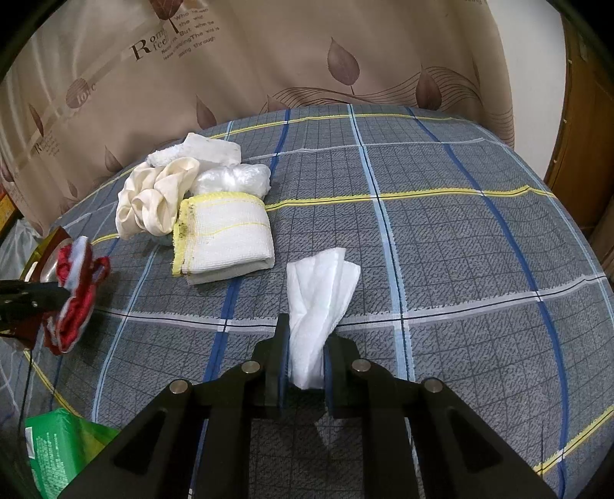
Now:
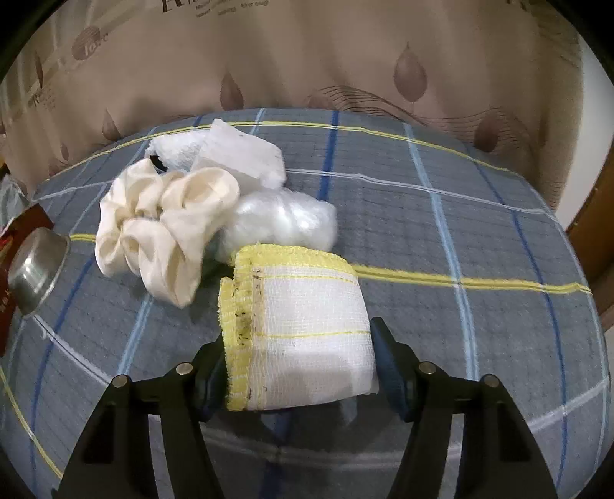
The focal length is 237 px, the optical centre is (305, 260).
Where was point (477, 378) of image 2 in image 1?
[396, 258]
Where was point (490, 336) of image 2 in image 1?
[410, 228]
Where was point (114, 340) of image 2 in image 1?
[127, 286]
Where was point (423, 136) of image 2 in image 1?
[364, 110]
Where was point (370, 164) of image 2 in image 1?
[311, 140]
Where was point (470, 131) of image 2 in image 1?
[411, 95]
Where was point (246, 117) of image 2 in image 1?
[219, 130]
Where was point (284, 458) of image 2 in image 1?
[229, 327]
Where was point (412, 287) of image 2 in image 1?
[331, 205]
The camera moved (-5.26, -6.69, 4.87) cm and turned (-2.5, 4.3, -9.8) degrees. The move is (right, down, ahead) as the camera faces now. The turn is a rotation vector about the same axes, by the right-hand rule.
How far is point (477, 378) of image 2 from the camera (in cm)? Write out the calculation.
In image 1: (396, 258)
Lens distortion: too large to triangulate
Depth by eye ≈ 9.8 cm
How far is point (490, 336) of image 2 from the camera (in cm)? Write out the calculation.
In image 1: (410, 228)
Lens distortion: too large to triangulate
Depth by eye ≈ 11.2 cm
